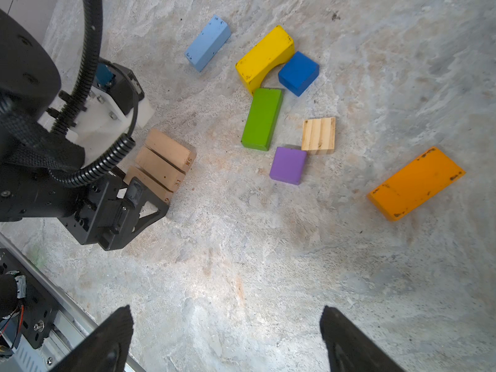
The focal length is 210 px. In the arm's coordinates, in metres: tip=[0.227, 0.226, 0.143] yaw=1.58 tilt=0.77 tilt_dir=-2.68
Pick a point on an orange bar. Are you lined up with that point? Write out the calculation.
Orange bar: at (416, 183)
Going straight down, the gripper lands at: (273, 279)
Gap right in the picture ≈ 0.122 m
Gap up in the picture ≈ 0.076 m
Picture right, in the arm's axes = (cos(yaw), sin(yaw)) = (cos(1.58), sin(1.58)) = (-0.009, 1.000)
Picture up, in the arm's axes = (-sin(yaw), cos(yaw)) = (-1.000, -0.009)
Move = gap right · picture right + gap up · picture up = 0.122 · (-0.009, 1.000) + 0.076 · (-1.000, -0.009) = (-0.077, 0.121) m
Target = tip + move = (0.227, 0.226) + (-0.077, 0.121) = (0.150, 0.347) m
Length of the move = √((-0.077)² + 0.121²) = 0.143 m
Lined up (within 0.02 m)? 0.143 ≥ 0.02, so no
